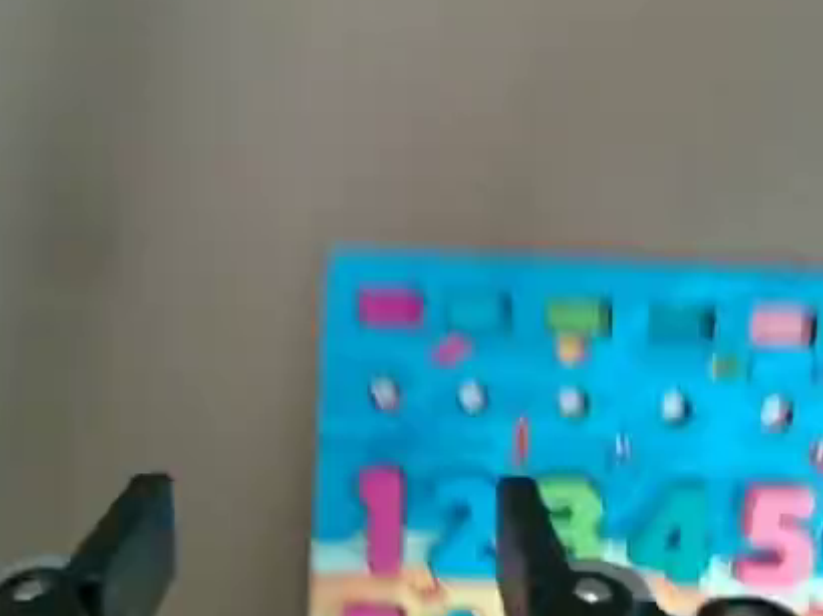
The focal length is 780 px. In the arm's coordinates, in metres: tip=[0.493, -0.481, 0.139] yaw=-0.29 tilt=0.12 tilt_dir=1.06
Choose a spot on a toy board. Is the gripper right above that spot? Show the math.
Toy board: at (783, 432)
Where the gripper would land: (353, 386)
Offset right in the image: about 0.160 m
Offset up in the image: about -0.017 m
Image right, in the arm's axes = (cos(yaw), sin(yaw)) = (cos(-0.29), sin(-0.29)) = (0.958, -0.286)
Image up, in the arm's axes = (-sin(yaw), cos(yaw)) = (0.286, 0.958)
Move = offset right * image right + offset up * image up = 0.160 * (0.958, -0.286) + (-0.017) * (0.286, 0.958) = (0.148, -0.062) m
Target = tip + move = (0.493, -0.481) + (0.148, -0.062) = (0.641, -0.543) m
Distance to move = sqrt(0.148^2 + (-0.062)^2) = 0.160 m
Lined up (within 0.02 m)? 0.160 >= 0.02, so no
